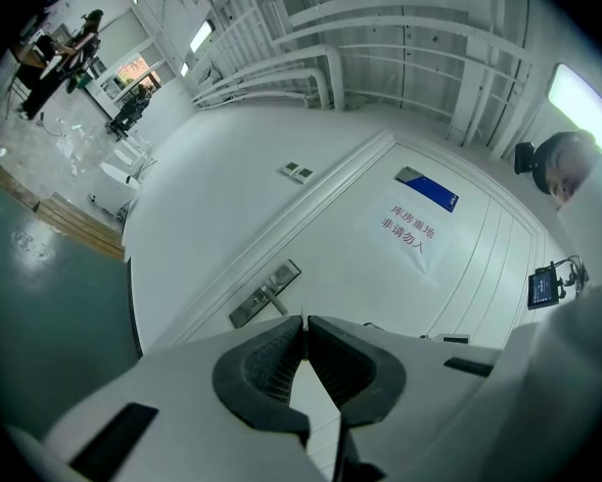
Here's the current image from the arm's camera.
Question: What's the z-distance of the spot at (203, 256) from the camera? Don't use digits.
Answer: seventy-one centimetres

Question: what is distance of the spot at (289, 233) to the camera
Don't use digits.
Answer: sixty-two centimetres

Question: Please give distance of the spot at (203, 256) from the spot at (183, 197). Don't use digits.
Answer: seventy-three centimetres

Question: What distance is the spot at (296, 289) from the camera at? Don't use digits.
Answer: fifty-three centimetres

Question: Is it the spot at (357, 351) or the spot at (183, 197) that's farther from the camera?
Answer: the spot at (183, 197)

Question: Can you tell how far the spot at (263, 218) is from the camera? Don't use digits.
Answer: seventy centimetres

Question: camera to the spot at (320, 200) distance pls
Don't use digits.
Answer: sixty-five centimetres

